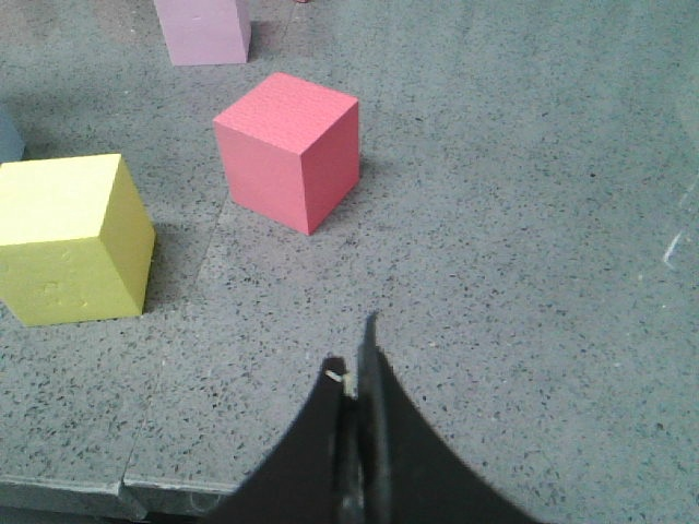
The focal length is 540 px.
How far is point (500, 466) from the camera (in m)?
0.231
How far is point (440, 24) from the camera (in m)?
0.505
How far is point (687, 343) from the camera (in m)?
0.270
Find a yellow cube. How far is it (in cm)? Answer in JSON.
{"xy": [76, 228], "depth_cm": 24.4}
